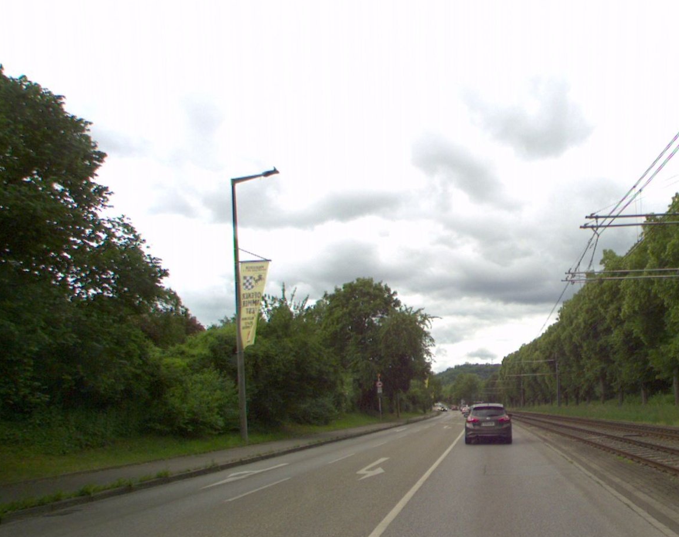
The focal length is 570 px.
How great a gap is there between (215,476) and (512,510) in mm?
9516

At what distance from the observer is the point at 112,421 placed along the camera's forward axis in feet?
65.3

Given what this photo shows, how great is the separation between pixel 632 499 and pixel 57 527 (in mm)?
8364

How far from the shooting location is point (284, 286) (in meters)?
33.9

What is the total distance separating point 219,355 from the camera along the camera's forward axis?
28.2 m

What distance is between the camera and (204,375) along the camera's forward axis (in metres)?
26.5

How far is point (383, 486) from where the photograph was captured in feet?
32.5

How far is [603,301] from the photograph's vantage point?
45.4 metres

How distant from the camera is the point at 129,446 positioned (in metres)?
19.9

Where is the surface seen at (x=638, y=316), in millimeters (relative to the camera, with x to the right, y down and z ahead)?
(21650, 2900, 38213)

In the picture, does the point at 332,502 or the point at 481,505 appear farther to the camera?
the point at 332,502

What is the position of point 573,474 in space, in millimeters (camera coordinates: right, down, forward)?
(4658, 3992, 10292)

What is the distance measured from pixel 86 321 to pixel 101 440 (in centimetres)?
702

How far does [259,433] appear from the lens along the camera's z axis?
28452mm

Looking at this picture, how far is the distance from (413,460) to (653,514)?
28.0 feet

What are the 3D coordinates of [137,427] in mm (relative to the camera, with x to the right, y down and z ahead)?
(-6751, 5524, 21366)

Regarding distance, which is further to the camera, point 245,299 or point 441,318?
point 441,318

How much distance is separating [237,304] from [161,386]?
5.06m

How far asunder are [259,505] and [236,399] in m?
18.3

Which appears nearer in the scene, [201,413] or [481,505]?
[481,505]

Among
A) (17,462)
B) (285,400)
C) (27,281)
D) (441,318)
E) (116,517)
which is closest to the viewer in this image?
(116,517)

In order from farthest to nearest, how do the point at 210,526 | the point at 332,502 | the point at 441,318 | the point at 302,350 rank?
1. the point at 441,318
2. the point at 302,350
3. the point at 332,502
4. the point at 210,526

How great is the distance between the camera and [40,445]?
669 inches
